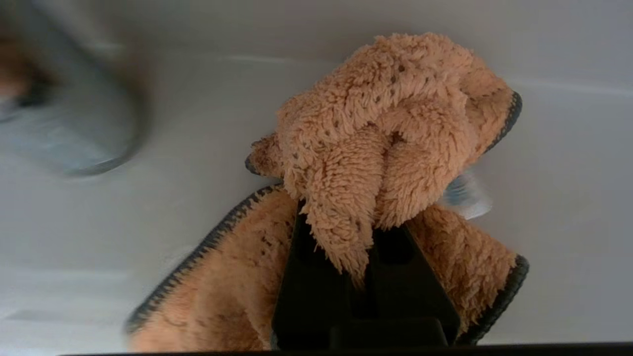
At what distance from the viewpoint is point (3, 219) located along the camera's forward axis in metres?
0.138

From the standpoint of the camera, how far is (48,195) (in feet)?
0.467

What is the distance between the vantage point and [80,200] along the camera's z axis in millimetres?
144

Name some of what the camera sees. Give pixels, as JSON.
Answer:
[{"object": "tan fuzzy towel", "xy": [386, 128]}]

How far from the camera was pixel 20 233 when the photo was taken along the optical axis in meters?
0.138

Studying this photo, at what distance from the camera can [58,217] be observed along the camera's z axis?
14.2cm

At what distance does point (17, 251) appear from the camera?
0.452 feet
